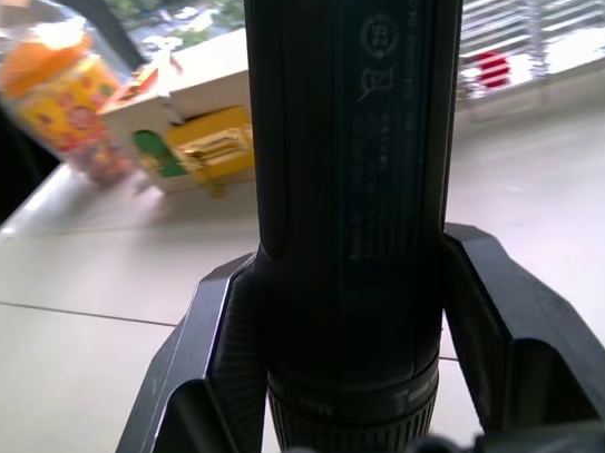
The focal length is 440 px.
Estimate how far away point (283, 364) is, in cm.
8.3
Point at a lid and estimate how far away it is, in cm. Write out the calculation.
Pixel: (38, 59)
Edge pixels: (0, 81), (81, 33)
Size in pixels = sqrt((81 - 0)^2 + (81 - 33)^2) = 94 px
True size ≈ 9.4 cm
Distance = focal length * true size / size in pixels = 440 * 9.4 / 94 = 44.0 cm
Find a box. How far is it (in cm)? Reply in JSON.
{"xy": [204, 81], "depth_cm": 34.0}
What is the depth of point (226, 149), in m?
0.385
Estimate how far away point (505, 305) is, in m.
0.062
